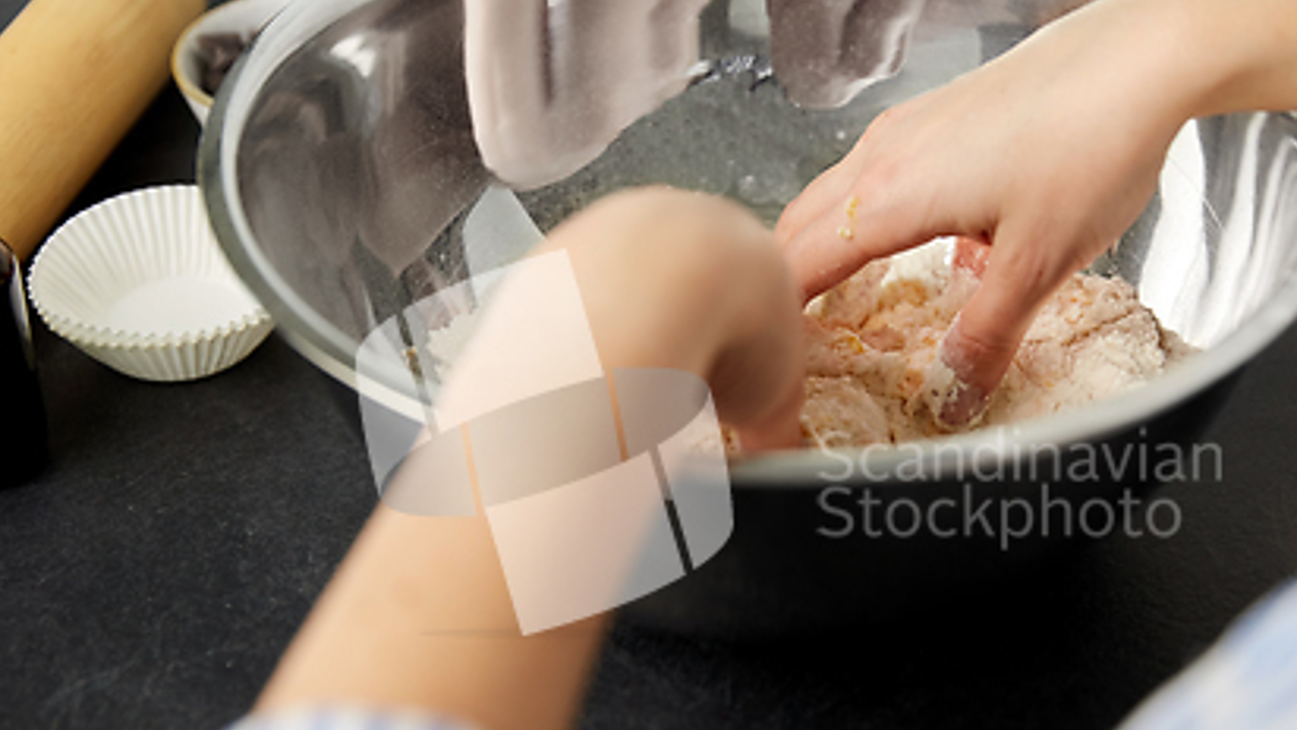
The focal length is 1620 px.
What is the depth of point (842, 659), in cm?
39.1
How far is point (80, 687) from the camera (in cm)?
38.7
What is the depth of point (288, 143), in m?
0.395
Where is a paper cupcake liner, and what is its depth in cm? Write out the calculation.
Position in the image: (146, 287)
Edge pixels: (48, 243), (262, 338)
Size in the image = sqrt((262 - 48)**2 + (338 - 243)**2) = 234 px
Actual size ~ 6.8 cm
Depth = focal length * actual size / size in the image = 1620 * 6.8 / 234 = 47.1 cm
